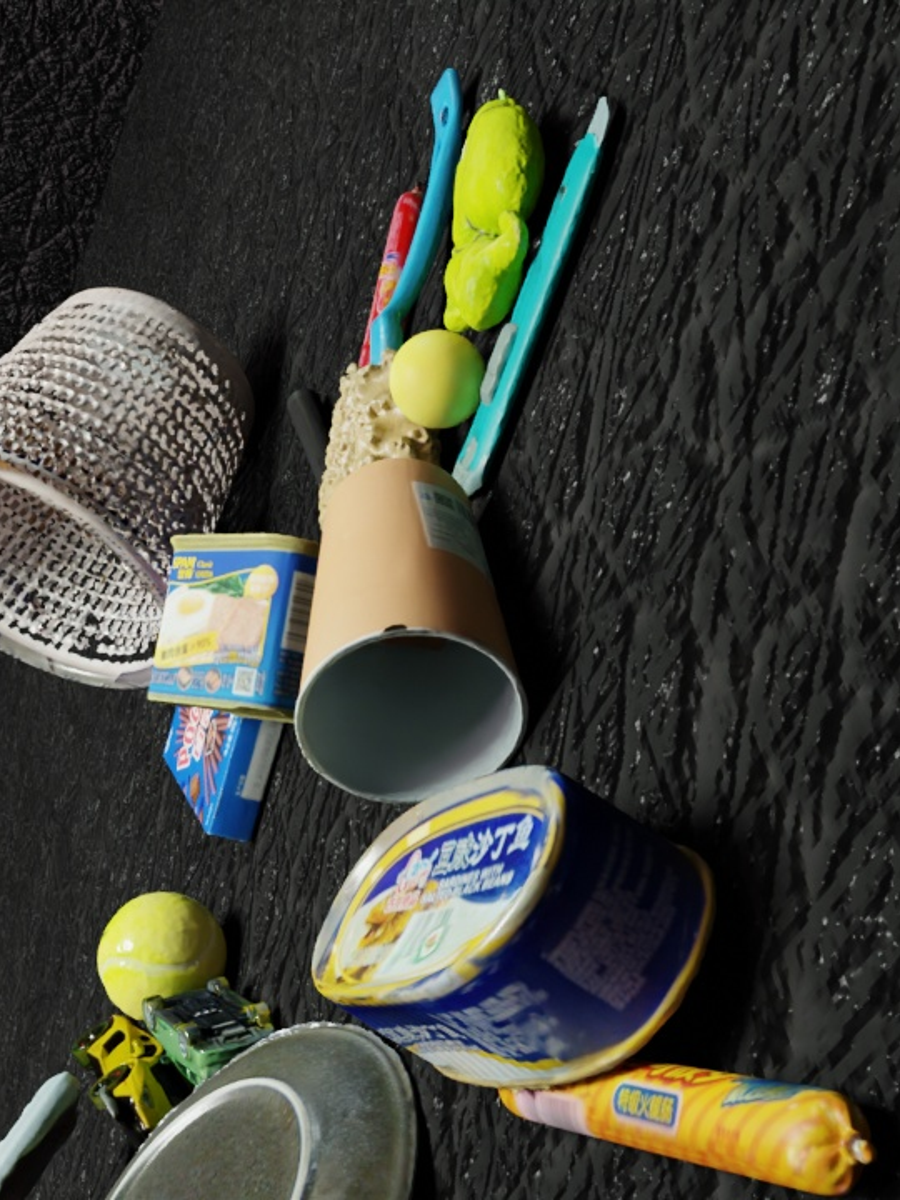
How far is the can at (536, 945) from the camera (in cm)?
42.6
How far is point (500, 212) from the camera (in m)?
0.611
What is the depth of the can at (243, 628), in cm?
74.6
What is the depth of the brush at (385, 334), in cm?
70.6
